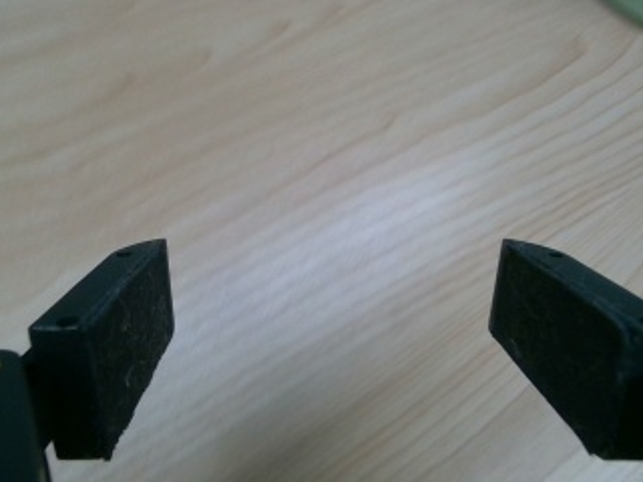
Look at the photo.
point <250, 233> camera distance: 169 mm
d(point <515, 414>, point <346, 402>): 53 mm
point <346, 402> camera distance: 139 mm
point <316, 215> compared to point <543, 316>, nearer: point <543, 316>
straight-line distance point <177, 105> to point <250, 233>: 82 mm
